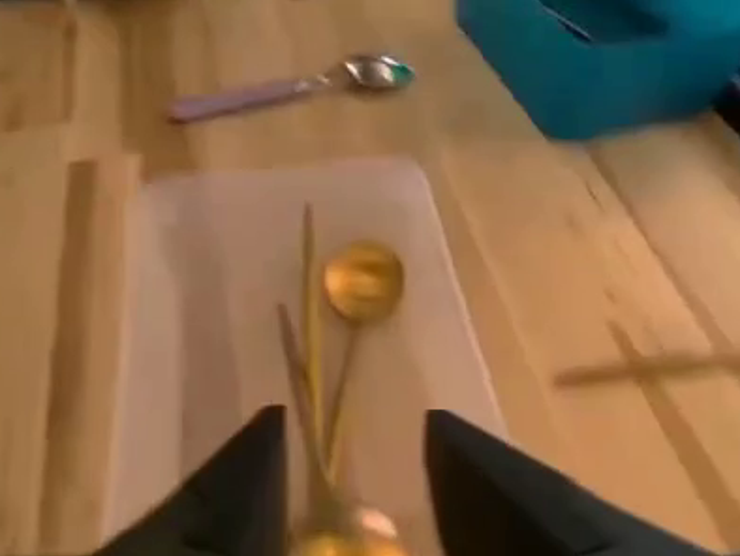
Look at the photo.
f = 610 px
<question>Moving the lilac handle at (200,108) toward the blue bin at (613,61): is that a move to the left or to the right in this view?
1. left
2. right</question>
<answer>2</answer>
<question>right or left: where does the blue bin at (613,61) have to go to get to the silver spoon at (367,72)?
1. right
2. left</question>
<answer>2</answer>
<question>Would a 0.6 m advance of the gripper push its fingertips past the spot where they're even with the lilac handle at (200,108)?
1. No
2. Yes</question>
<answer>2</answer>
